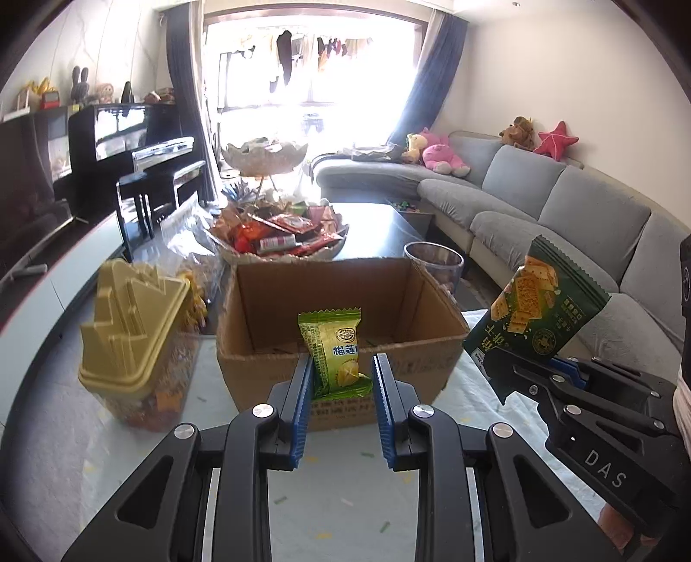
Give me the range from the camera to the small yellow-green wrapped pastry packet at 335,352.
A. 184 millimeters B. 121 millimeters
B
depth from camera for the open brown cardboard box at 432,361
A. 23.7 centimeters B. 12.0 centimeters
A
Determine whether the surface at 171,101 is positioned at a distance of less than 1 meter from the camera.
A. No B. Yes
A
